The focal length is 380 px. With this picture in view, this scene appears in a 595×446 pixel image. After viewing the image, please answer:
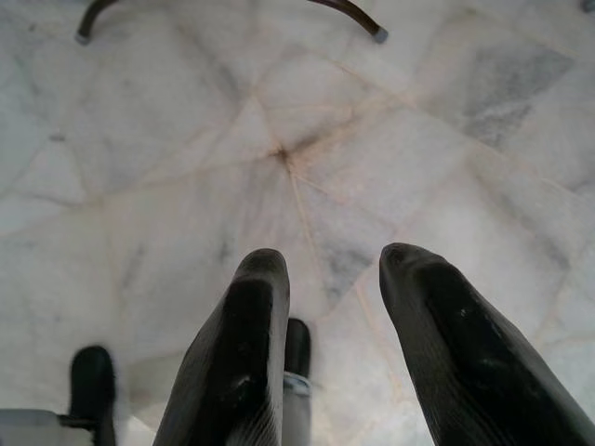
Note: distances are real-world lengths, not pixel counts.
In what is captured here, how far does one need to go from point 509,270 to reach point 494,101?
1.109 ft

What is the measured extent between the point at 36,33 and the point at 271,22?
0.55 metres

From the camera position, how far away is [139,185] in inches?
28.86

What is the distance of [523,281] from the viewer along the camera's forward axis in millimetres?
664

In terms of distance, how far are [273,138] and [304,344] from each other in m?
0.39

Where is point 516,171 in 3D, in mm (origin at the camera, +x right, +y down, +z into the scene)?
(414, -97, 704)

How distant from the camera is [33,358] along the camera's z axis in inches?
26.35

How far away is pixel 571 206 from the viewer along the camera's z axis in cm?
68.6

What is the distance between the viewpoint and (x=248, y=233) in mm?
695

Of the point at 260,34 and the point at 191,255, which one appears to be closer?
the point at 191,255

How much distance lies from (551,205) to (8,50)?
1.21 m

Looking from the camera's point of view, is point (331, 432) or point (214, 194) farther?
point (214, 194)

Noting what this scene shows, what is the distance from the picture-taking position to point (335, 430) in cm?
62.0

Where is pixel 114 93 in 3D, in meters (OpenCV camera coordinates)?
(-0.404, -0.286, 0.826)

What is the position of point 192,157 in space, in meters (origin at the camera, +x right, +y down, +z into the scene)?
(-0.205, -0.128, 0.740)

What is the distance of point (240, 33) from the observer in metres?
0.82

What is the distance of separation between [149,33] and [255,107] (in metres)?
0.34

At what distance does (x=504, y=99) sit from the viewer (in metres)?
0.75

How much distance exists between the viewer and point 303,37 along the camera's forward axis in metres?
0.79

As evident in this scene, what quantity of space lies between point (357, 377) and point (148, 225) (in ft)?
1.53
